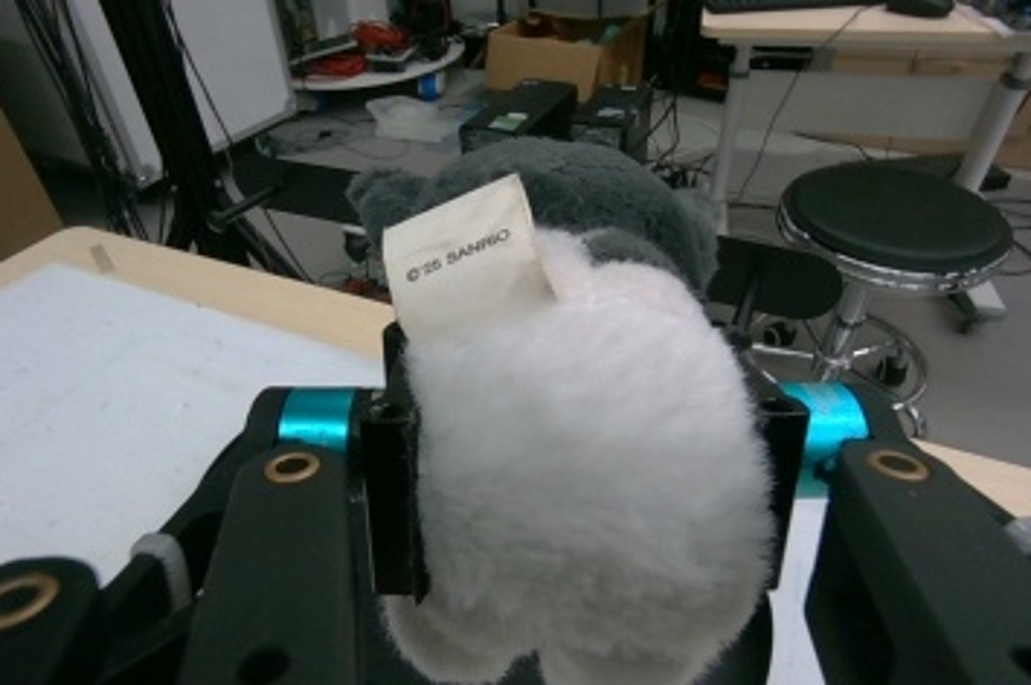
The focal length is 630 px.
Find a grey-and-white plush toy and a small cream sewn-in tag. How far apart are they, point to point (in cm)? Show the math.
Grey-and-white plush toy: pixel (596, 523), depth ≈ 6.9 cm
Small cream sewn-in tag: pixel (463, 268), depth ≈ 8.4 cm
Offset in the image plane ≈ 3.3 cm
Depth offset = 8.4 − 6.9 = 1.5 cm
Straight-line distance = √(offset in the image plane² + depth offset²) = √(3.3² + 1.5²) = 3.6 cm
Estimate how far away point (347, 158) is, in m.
2.349
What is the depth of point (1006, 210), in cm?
182.2
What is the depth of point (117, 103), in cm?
178.1
